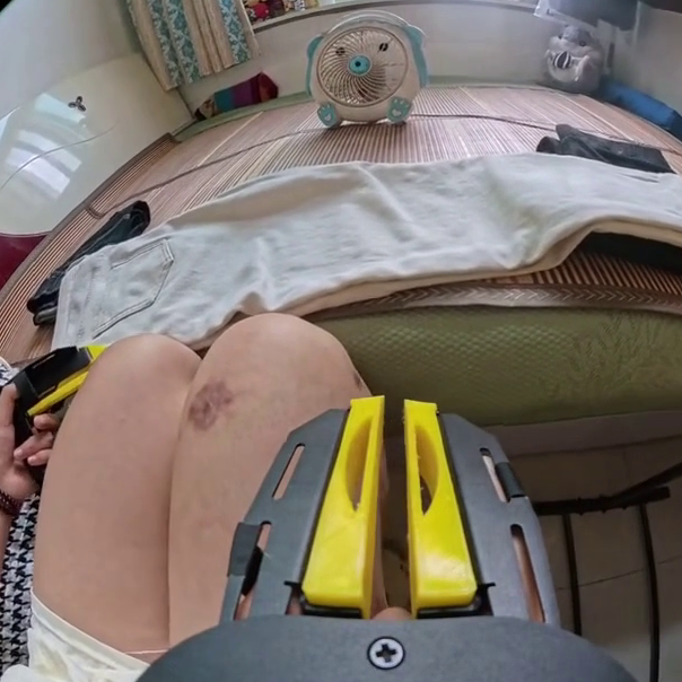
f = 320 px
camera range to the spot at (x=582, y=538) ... 52.8 cm
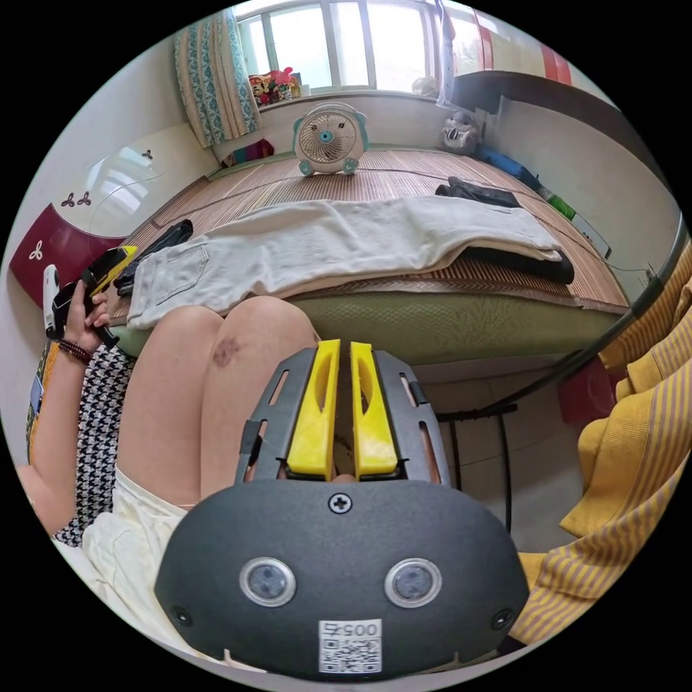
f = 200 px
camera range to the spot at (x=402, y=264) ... 36.2 cm
